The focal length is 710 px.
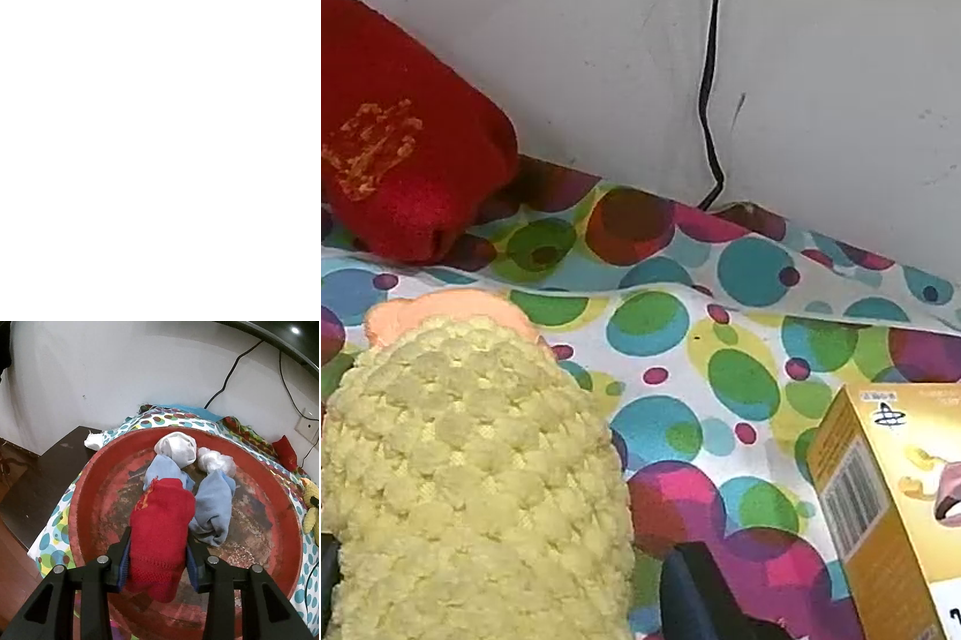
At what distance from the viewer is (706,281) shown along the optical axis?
22.7 cm

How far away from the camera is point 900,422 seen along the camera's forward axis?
0.167m

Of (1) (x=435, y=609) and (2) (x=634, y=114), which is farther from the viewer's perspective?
(2) (x=634, y=114)

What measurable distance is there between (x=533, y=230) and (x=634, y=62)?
73 mm

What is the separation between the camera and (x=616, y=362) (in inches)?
7.96

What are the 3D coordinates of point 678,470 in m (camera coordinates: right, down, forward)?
(0.010, 0.038, 0.177)

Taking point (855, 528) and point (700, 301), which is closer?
point (855, 528)

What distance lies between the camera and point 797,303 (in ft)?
0.740

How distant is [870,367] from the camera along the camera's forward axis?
21.8 centimetres

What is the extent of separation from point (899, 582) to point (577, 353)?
0.361 ft

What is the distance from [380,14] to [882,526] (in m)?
0.240

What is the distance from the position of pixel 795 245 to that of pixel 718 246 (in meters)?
0.047

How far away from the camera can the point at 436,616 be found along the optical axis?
0.083 meters

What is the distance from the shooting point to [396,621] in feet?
0.272

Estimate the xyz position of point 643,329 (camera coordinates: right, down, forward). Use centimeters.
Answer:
(0.1, 0.3, 21.2)

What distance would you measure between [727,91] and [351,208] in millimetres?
139

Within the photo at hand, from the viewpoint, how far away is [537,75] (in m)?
0.252

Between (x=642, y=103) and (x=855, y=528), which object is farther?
(x=642, y=103)

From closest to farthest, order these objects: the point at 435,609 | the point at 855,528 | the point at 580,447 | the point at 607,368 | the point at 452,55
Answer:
the point at 435,609, the point at 580,447, the point at 855,528, the point at 607,368, the point at 452,55

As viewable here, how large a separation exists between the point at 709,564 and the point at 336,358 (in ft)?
0.422

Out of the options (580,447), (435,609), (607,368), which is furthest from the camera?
(607,368)

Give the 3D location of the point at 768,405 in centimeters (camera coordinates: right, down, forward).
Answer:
(3.7, 2.4, 20.1)

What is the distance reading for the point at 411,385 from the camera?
0.392 ft
